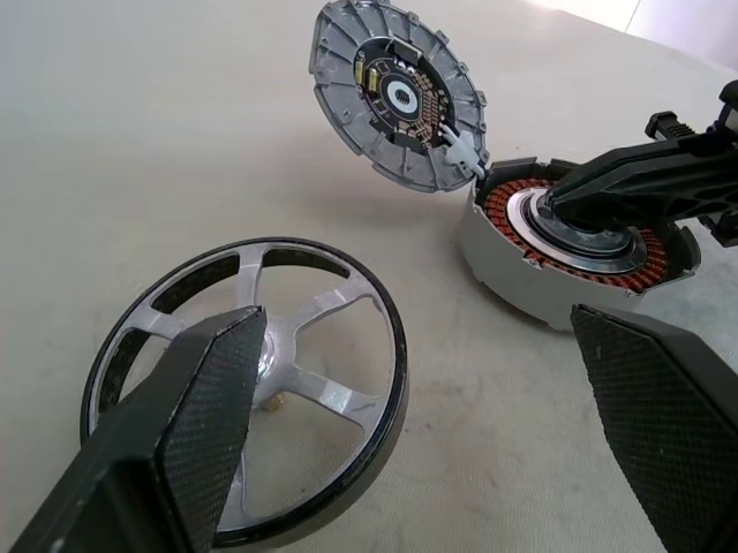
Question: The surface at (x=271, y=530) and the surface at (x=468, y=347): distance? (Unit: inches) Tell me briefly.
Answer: 3.8 in or so.

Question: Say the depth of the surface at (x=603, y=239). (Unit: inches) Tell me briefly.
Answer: Somewhere near 7.2 in.

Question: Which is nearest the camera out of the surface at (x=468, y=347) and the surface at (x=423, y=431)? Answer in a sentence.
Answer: The surface at (x=423, y=431) is closest.

